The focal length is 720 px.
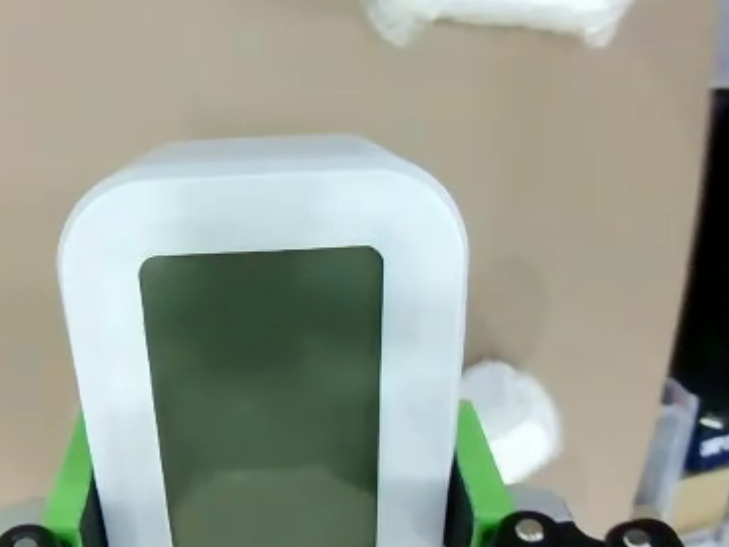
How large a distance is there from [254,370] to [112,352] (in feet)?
0.07

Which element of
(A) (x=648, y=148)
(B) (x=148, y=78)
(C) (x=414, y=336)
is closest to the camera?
(C) (x=414, y=336)

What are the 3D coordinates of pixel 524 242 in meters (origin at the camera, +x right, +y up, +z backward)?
(0.121, 0.022, -0.542)

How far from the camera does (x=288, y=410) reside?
0.380ft

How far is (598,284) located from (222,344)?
1.642 feet

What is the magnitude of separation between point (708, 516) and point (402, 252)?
2.05 meters

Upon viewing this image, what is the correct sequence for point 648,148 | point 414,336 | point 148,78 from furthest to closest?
point 648,148 > point 148,78 > point 414,336

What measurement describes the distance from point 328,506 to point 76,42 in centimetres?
41.0

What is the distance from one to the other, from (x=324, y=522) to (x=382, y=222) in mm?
54

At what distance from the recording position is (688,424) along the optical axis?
1550 millimetres

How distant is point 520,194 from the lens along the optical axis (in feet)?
1.74

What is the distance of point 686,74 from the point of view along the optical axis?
539 millimetres

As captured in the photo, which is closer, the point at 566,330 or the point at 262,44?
the point at 262,44

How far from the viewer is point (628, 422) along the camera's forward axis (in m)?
0.61

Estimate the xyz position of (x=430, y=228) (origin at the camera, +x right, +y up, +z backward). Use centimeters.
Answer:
(1.0, 0.7, -11.0)

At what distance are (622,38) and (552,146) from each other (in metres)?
0.10

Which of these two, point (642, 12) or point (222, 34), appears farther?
point (642, 12)

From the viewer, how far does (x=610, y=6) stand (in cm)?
42.8

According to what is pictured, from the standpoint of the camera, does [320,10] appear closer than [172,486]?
No

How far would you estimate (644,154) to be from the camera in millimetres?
547

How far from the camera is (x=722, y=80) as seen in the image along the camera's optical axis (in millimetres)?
1597

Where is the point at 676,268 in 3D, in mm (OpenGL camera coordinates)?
(264, 2, -580)

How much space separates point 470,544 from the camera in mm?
115
